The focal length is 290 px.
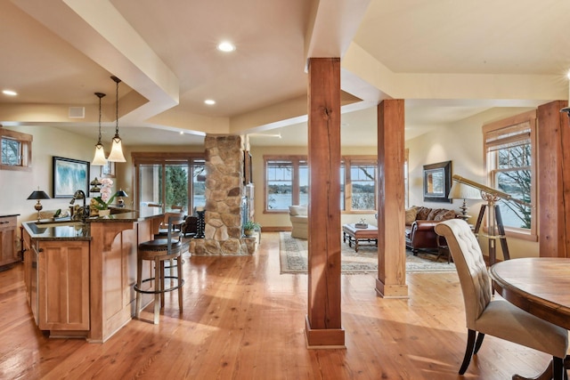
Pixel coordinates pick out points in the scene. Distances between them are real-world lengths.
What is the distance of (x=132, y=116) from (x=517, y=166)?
578 cm

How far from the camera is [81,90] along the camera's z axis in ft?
12.1

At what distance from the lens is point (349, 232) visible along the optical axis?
6.12 metres

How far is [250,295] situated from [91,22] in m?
2.87

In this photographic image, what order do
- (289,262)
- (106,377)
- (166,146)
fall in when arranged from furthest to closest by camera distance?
(166,146), (289,262), (106,377)

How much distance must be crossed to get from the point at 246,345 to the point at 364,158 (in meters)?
7.35

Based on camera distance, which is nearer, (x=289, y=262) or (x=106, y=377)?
(x=106, y=377)

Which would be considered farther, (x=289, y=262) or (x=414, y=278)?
(x=289, y=262)

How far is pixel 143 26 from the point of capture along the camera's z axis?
2.28 metres

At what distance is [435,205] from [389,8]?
5496 mm

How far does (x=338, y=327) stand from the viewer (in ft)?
7.48

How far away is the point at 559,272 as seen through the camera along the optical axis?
1.61 meters

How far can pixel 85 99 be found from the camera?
4039 millimetres

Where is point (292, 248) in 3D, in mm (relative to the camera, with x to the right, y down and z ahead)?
(156, 1212, 5949)

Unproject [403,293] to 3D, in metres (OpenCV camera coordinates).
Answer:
(1.33, 1.17, 3.26)

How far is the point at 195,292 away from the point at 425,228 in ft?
13.2

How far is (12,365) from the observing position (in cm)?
199

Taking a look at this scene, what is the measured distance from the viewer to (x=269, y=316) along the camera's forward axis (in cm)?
279

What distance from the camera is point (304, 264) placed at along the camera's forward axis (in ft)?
15.3

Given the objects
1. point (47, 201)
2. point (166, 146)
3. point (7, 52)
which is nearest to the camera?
point (7, 52)

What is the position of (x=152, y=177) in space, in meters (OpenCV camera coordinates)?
(-3.93, -0.37, 8.58)

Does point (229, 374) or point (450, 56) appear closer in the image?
point (229, 374)

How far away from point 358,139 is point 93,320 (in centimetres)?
677
